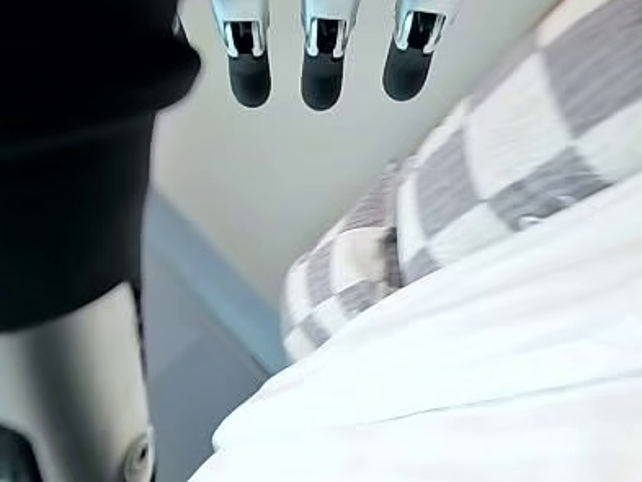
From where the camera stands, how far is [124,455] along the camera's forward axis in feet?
0.231

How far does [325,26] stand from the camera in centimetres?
16.6

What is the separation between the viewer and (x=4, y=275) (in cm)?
4.7

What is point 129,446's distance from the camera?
0.072m

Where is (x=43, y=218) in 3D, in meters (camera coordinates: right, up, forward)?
(-0.028, 0.002, 0.047)

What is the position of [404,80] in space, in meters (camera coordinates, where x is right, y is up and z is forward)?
(0.031, 0.059, 0.181)

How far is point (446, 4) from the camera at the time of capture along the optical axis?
142 millimetres

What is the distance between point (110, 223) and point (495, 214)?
58.3cm

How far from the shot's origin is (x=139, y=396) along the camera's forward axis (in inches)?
2.96

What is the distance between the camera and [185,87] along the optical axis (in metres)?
0.062

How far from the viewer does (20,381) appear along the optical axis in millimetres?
54

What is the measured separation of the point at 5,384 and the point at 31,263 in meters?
0.016

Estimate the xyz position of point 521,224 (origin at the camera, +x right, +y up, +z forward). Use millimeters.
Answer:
(217, 19, 548)

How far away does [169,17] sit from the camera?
0.183ft
